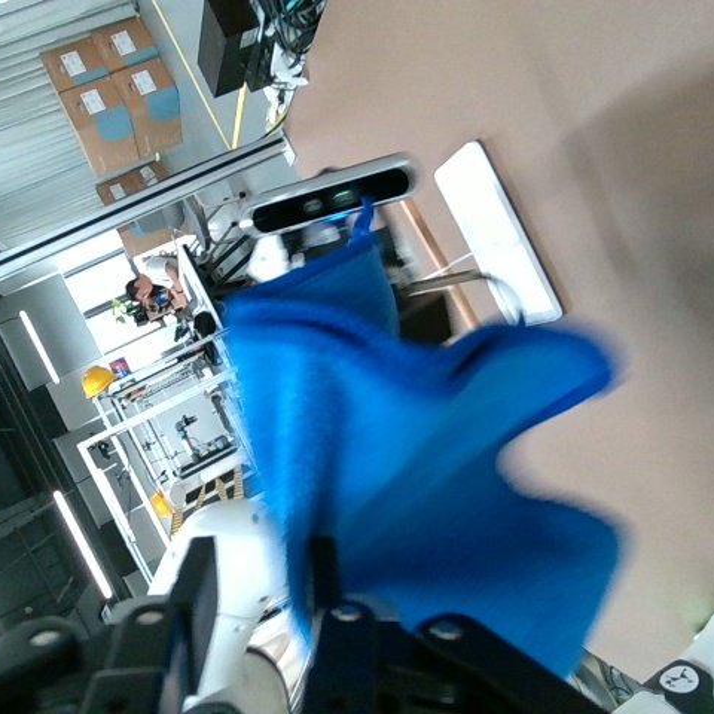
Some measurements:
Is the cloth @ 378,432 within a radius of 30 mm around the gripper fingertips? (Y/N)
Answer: N
